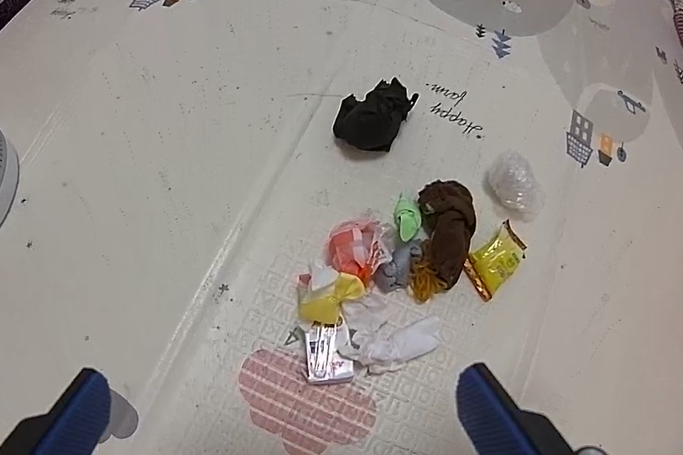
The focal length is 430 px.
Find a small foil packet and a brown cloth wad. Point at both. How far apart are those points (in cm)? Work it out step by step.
Small foil packet: at (328, 358), depth ~ 43.7 cm
Brown cloth wad: at (449, 231), depth ~ 45.5 cm
Gap across the image ~ 19.2 cm
Depth gap = 45.5 - 43.7 = 1.8 cm
Total distance = sqrt(gap across the image**2 + depth gap**2) = sqrt(19.2**2 + 1.8**2) = 19.3 cm
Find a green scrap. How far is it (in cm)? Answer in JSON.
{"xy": [408, 216], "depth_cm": 47.7}
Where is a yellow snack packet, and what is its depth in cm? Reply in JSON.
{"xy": [497, 263], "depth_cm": 47.5}
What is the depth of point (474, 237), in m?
0.512
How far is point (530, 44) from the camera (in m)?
0.624
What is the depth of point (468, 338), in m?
0.471
